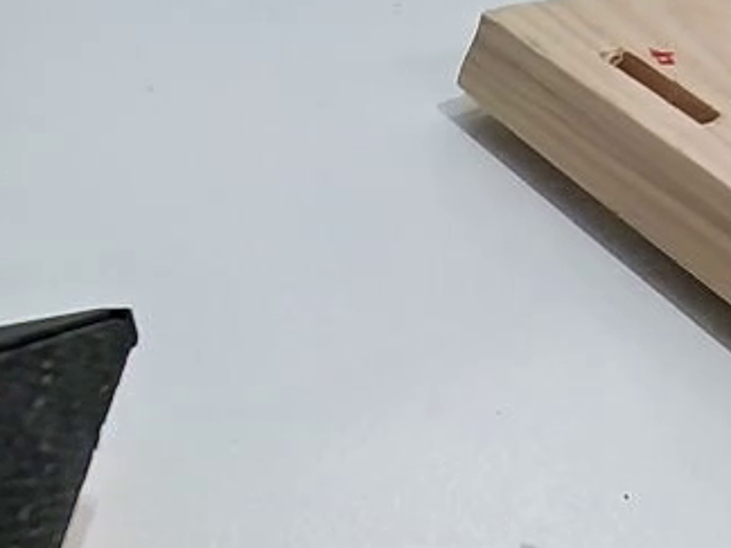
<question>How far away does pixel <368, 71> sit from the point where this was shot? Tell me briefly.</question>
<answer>Looking through the camera, pixel <368, 71> is about 22.5 centimetres away.</answer>
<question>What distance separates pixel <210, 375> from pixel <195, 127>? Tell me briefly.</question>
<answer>Pixel <210, 375> and pixel <195, 127> are 8.1 centimetres apart.</answer>
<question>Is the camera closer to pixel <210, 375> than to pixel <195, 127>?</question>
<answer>yes</answer>
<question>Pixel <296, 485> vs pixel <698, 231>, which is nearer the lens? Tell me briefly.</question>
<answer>In the depth comparison of pixel <296, 485> and pixel <698, 231>, the closer one is pixel <296, 485>.</answer>
